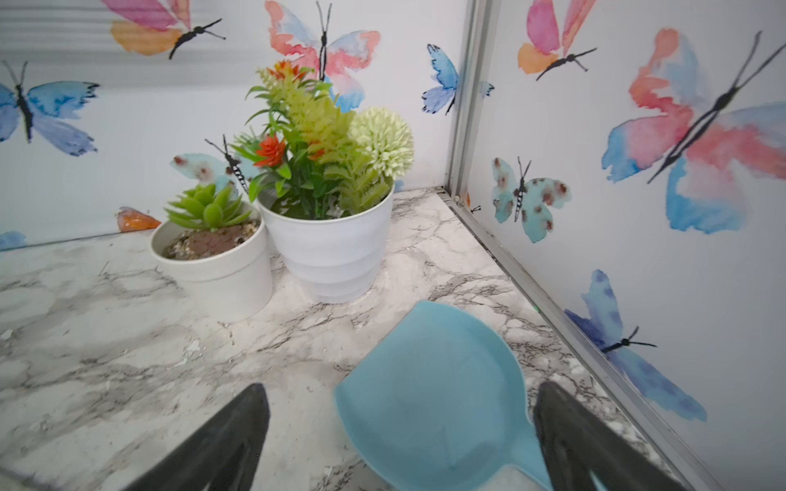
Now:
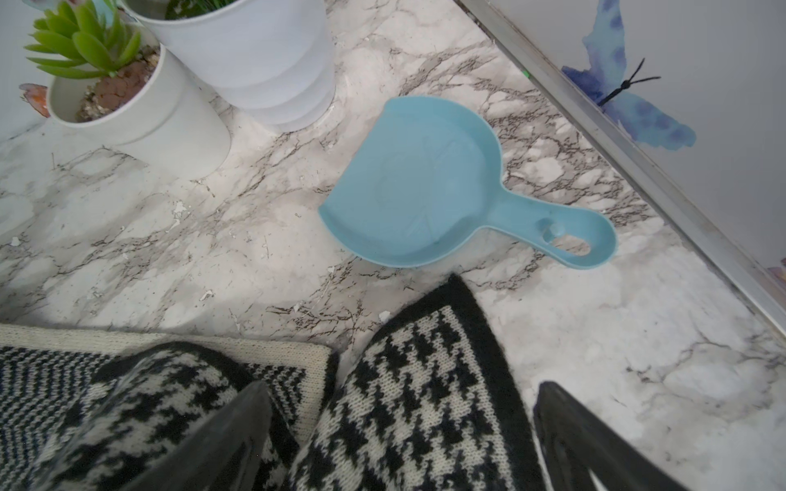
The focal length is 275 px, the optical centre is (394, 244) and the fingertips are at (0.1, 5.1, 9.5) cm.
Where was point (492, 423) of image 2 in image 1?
out of view
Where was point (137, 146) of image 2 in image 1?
[198, 285]
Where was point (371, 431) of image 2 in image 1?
out of view
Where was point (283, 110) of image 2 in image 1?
[330, 288]
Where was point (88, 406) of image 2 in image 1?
out of view
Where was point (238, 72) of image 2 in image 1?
[310, 255]
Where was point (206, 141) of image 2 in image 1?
[252, 294]
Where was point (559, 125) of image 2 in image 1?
[573, 365]
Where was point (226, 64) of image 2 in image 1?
[304, 249]
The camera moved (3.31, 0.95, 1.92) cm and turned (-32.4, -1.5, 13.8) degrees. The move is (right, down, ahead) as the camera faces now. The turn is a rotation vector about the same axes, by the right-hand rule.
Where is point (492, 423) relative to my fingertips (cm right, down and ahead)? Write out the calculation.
Same point in image 1: out of view, so can't triangulate
Estimated depth ≈ 17.9 cm
Right of the camera ≈ 6.4 cm
Down from the camera ≈ 10.9 cm
Offset = (right, down, depth) − fingertips = (6.4, 10.9, 17.9) − (0.1, 5.1, 9.5) = (6.3, 5.8, 8.4) cm
Between the fingers? no
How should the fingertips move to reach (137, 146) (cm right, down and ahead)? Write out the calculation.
Same point in image 1: (198, 285)
Lens distortion: small
With the camera's turn undone = (198, 285) rotated by (32.4, 1.5, -13.8) degrees = (199, 173)
Shift in x = 199 − 137 = 62 px
Pixels from centre = 199 − 394 = -195 px
Depth = (focal length × move right − pixels from centre × move ahead) / shift = (275 × 3.31 − (-195) × 1.92) / 62 = (910.25 − (-374.4)) / 62 = 1284.65 / 62 = 20.7 cm
Right of the camera ≈ -19.5 cm
Down from the camera ≈ -6.9 cm
Offset = (right, down, depth) − fingertips = (-19.5, -6.9, 20.7) − (0.1, 5.1, 9.5) = (-19.6, -12.0, 11.2) cm
Between the fingers? no
